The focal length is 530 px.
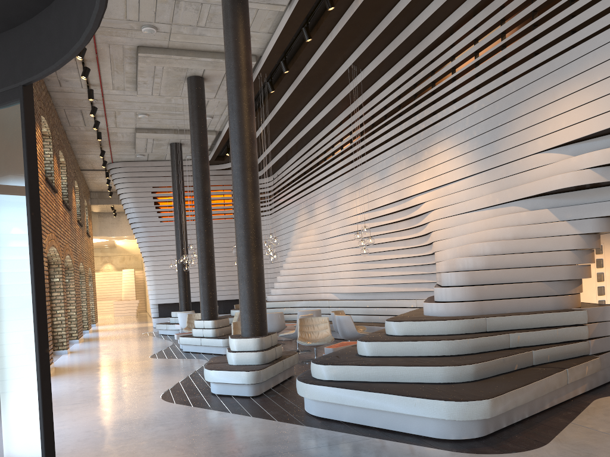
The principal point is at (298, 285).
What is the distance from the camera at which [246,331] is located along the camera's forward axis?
7.21 metres

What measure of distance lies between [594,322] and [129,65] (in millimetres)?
9842

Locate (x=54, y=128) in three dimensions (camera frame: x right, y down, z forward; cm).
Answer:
(-598, -385, 1286)

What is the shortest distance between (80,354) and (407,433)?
32.1ft

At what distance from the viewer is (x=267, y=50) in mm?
10437

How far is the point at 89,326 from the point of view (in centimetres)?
1967

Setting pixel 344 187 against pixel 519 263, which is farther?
pixel 344 187

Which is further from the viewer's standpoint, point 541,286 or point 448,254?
point 448,254

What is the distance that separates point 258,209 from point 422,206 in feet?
11.5

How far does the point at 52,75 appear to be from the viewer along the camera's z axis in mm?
11228

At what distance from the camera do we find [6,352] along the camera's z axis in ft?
8.77

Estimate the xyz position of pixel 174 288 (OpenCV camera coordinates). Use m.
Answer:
(-4.65, 0.14, 19.69)

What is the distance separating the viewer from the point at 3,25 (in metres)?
2.50

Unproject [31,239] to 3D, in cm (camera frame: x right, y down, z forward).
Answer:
(-129, -22, 253)

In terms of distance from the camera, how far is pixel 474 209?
25.7 ft

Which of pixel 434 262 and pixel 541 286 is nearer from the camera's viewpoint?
pixel 541 286

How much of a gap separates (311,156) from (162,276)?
7.95 m

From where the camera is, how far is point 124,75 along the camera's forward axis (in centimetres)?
1144

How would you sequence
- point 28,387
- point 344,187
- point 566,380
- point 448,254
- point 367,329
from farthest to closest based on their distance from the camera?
1. point 344,187
2. point 367,329
3. point 448,254
4. point 566,380
5. point 28,387

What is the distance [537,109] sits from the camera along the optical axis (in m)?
6.62

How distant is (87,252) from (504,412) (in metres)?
19.3

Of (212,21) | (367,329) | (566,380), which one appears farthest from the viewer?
(367,329)

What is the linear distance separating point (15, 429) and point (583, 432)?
169 inches
